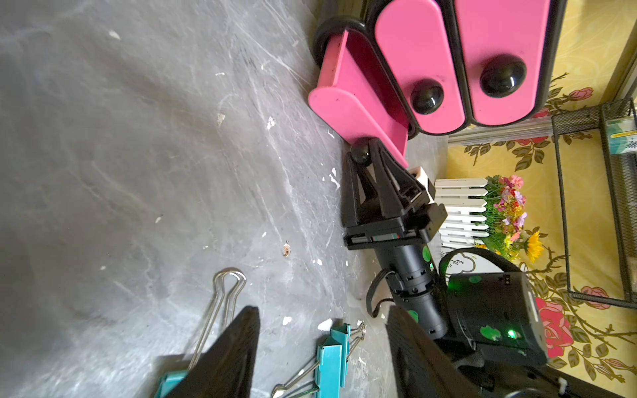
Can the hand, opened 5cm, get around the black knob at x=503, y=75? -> yes
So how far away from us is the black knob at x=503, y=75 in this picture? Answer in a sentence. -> The distance from the camera to the black knob at x=503, y=75 is 17.7cm.
